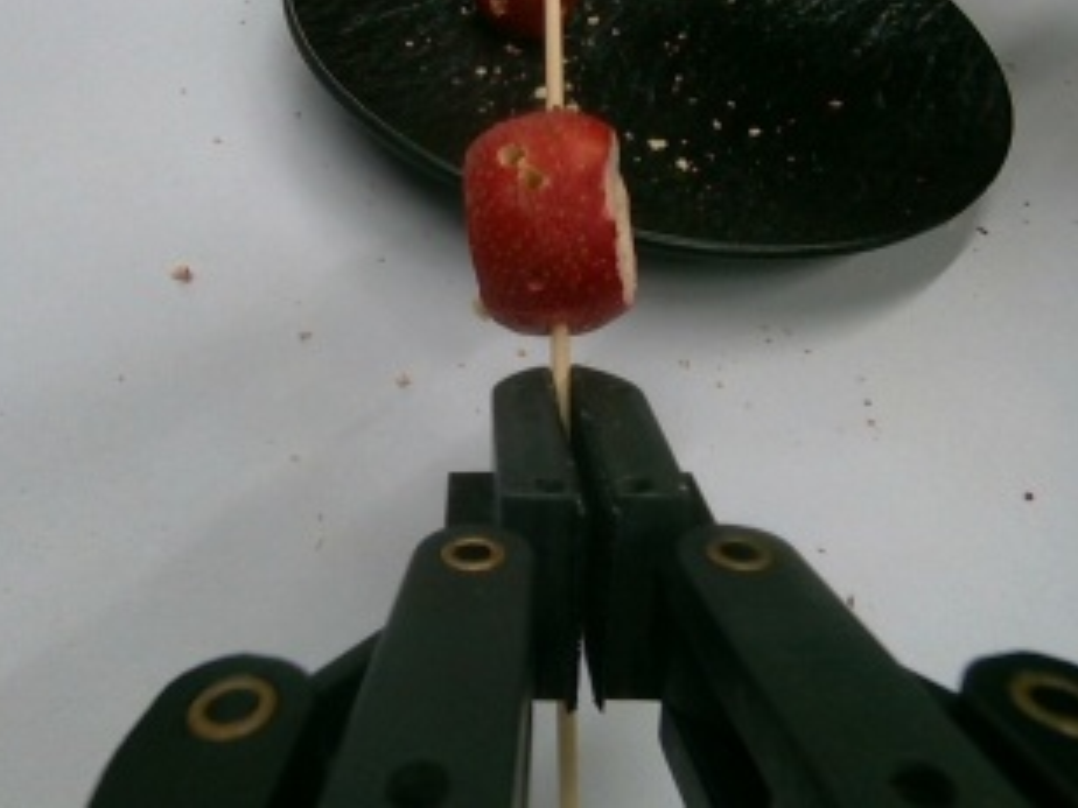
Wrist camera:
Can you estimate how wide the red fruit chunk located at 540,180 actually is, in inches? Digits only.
0.7
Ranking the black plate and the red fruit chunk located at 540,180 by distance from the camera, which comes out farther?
black plate
